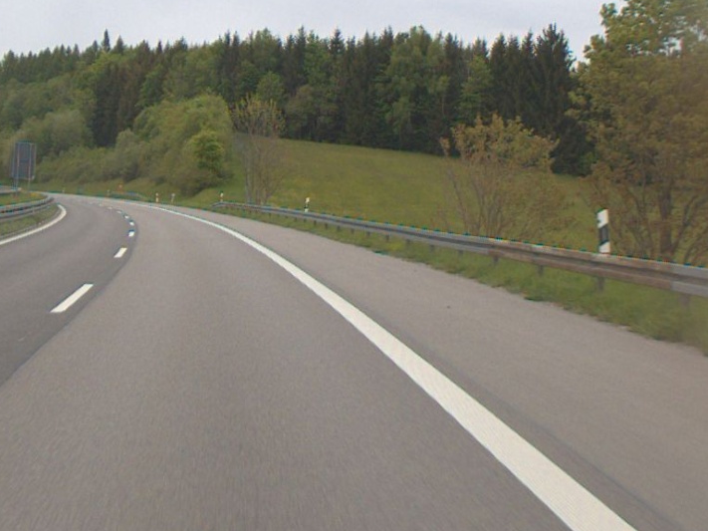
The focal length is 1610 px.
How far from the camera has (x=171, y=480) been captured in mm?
8569

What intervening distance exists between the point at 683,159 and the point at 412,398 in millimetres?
31337

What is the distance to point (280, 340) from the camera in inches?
646

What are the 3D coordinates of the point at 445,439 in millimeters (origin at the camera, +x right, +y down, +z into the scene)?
(564, 1030, 10104)

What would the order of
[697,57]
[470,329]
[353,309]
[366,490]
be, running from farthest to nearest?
[697,57] → [353,309] → [470,329] → [366,490]

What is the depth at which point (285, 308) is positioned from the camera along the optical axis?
69.3 ft

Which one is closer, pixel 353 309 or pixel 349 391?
pixel 349 391

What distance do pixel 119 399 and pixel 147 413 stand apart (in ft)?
2.28

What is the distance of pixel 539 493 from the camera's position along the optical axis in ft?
27.2

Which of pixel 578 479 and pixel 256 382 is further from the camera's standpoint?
pixel 256 382

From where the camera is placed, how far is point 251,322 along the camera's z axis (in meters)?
18.6

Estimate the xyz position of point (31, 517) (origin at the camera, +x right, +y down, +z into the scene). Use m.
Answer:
(-1.51, 1.12, 7.49)

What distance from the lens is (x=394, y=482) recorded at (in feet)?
28.1

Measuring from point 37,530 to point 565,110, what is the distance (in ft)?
124

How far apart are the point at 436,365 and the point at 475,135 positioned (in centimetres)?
5205

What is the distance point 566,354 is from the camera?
15448 mm

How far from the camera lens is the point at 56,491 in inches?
321

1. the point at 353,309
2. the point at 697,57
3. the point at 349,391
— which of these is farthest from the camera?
the point at 697,57

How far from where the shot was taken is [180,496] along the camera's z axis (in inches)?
315

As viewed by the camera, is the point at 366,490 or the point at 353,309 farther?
the point at 353,309

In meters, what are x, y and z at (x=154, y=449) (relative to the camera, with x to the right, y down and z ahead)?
(-1.17, 1.03, 9.49)

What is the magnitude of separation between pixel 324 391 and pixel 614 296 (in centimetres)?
981

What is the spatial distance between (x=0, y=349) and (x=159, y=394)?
12.2ft
